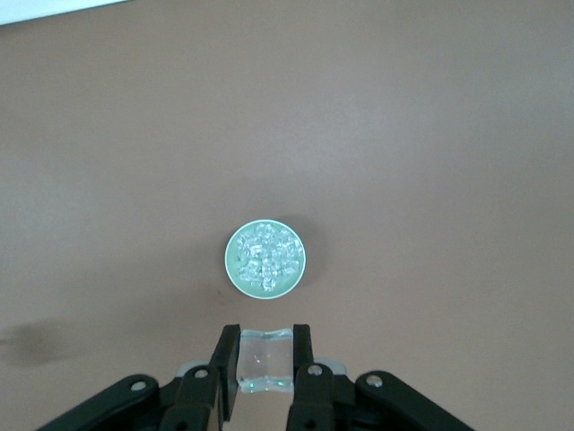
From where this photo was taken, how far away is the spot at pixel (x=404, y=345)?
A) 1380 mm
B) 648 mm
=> B)
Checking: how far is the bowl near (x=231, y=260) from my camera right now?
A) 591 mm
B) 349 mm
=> A)
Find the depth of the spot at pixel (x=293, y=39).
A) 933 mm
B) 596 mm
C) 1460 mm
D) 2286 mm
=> B)
